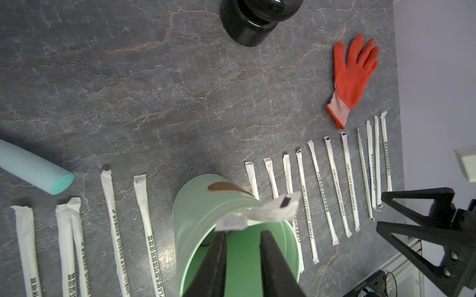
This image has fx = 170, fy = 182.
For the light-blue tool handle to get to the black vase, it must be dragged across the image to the right.
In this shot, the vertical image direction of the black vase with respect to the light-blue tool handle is up.
